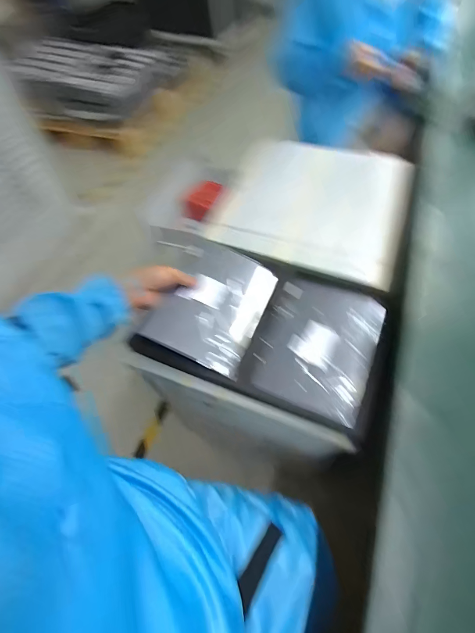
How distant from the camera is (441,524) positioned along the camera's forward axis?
33.6 cm

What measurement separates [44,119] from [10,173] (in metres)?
0.736

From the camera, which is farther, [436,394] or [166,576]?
[436,394]

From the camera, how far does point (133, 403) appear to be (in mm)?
1118

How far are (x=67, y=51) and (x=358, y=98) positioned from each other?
5.102 ft

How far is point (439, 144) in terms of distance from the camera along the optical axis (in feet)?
2.418

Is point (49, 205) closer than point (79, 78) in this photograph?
Yes

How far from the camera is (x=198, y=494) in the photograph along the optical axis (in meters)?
0.462

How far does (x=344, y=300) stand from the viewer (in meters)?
0.596

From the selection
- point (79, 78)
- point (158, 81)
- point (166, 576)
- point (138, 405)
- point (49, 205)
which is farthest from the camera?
point (158, 81)

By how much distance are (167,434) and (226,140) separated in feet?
4.185

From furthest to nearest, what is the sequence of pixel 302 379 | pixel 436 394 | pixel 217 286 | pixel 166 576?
pixel 217 286 > pixel 302 379 > pixel 436 394 > pixel 166 576

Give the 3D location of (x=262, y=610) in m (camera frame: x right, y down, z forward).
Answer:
(0.034, 0.383, 0.389)

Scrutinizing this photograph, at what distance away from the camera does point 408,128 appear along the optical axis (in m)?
0.980

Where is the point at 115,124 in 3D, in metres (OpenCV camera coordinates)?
(-0.685, -1.082, 1.831)

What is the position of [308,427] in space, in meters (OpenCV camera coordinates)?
(0.118, 0.182, 0.499)

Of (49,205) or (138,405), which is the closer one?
(138,405)

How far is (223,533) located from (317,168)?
0.956 metres

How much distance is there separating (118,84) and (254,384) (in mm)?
1938

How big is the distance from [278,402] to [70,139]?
211.2cm

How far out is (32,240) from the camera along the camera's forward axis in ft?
4.760

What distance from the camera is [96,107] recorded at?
66.17 inches

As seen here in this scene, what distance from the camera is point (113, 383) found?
43.21 inches
